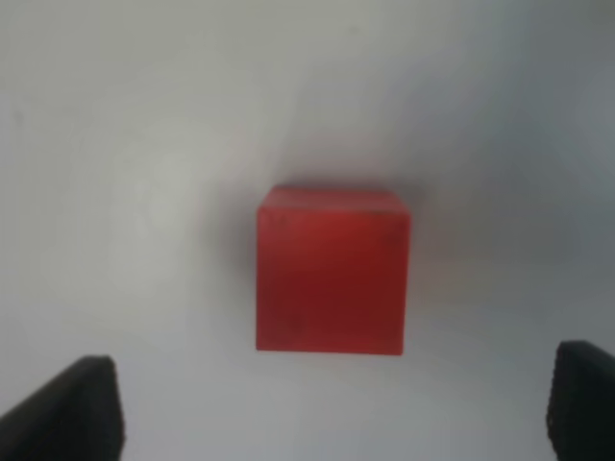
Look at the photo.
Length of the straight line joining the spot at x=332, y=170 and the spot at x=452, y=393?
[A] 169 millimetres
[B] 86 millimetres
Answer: B
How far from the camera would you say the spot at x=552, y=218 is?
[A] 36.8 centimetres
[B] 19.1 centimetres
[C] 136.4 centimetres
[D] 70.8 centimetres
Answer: B
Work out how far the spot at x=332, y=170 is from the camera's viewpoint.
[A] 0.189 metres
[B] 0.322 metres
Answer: A
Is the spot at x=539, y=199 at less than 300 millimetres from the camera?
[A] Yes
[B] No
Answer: A
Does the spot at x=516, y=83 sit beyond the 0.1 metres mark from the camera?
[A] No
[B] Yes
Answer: B
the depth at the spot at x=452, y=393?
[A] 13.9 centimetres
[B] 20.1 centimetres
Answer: B
